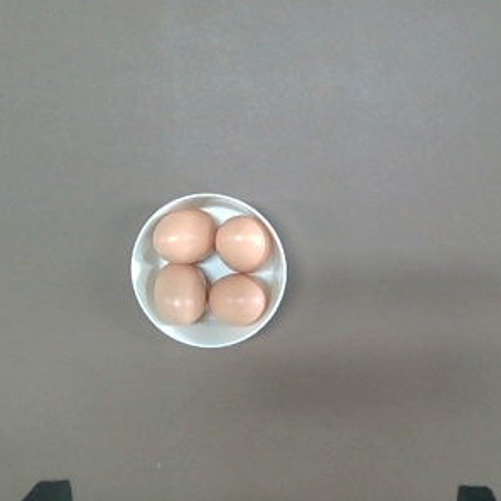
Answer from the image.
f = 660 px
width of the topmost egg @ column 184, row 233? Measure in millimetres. 45 millimetres
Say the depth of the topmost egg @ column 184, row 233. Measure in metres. 0.493 metres
